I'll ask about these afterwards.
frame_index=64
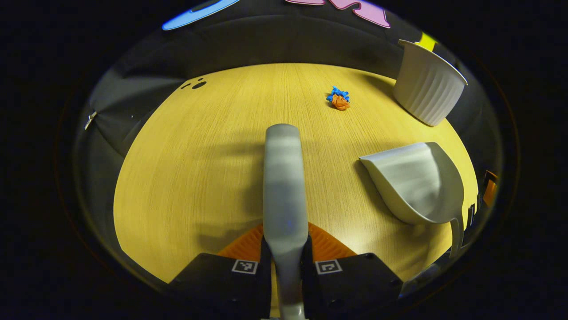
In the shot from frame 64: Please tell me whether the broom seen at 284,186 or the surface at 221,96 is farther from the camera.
the surface at 221,96

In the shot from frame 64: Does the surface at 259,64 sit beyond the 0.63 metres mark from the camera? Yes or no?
no

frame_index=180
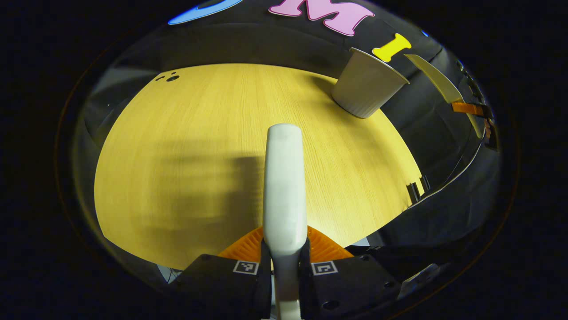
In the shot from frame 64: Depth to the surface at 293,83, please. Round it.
0.30 metres

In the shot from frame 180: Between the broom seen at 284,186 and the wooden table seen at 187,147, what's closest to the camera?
the broom

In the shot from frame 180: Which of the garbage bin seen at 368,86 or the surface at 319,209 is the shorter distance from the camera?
the surface at 319,209

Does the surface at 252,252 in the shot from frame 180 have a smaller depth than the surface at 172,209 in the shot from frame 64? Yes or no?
yes

